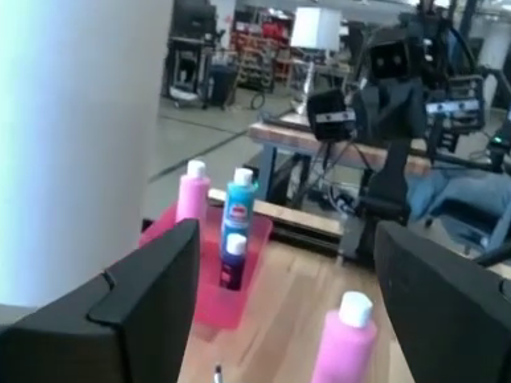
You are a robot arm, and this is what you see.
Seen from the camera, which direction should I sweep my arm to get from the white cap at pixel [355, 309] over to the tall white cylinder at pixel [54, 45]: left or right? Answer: left
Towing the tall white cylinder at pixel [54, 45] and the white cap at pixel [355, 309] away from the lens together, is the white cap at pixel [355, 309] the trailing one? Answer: no
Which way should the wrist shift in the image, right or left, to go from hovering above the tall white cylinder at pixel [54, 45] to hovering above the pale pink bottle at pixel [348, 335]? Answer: right
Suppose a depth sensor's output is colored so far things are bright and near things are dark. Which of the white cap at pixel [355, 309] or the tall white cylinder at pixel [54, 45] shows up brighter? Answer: the white cap
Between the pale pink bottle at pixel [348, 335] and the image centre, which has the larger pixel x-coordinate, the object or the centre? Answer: the object
